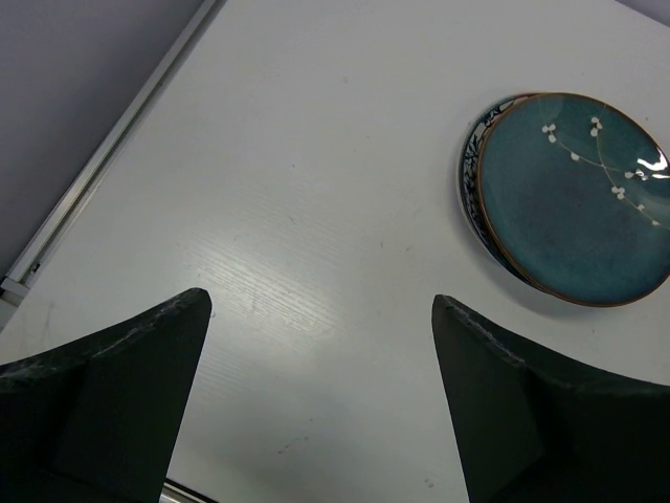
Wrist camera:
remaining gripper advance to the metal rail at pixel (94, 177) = 22.7cm
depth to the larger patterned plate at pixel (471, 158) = 39.0cm
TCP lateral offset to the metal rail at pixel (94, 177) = 23.0cm left
